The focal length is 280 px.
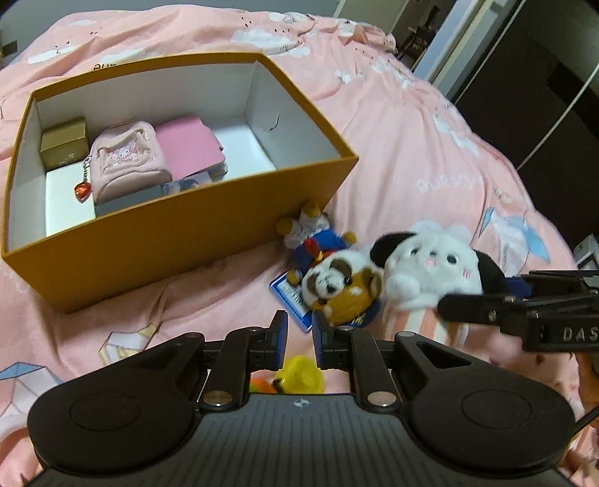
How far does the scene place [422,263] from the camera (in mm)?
169

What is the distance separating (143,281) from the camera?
213mm

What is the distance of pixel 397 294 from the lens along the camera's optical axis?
6.69 inches

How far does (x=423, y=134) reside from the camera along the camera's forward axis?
0.343m

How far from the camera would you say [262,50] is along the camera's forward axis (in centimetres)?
52.8

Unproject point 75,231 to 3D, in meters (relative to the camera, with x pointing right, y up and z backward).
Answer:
(-0.127, 0.010, -0.120)

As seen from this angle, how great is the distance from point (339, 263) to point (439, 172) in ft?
0.563

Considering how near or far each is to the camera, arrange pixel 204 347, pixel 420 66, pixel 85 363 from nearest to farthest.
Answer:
1. pixel 204 347
2. pixel 85 363
3. pixel 420 66

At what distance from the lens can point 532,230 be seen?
23.9 centimetres

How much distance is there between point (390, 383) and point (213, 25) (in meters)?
0.713

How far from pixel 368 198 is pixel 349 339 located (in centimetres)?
22.3

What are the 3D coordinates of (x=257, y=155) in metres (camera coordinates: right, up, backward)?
(-0.055, 0.122, -0.344)

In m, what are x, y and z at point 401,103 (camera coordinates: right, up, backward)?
(0.174, 0.251, -0.410)

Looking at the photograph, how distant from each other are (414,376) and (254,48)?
0.678 m

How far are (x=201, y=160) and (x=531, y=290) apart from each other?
0.337 metres

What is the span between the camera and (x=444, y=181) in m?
0.283

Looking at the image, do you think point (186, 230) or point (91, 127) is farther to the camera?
point (91, 127)

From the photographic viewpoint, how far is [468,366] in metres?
0.065

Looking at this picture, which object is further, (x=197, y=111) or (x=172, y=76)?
(x=197, y=111)

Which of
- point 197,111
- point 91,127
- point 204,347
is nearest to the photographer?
point 204,347

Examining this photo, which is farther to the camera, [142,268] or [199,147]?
[199,147]

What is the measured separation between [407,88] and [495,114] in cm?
127.2

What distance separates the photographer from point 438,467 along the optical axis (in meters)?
0.036
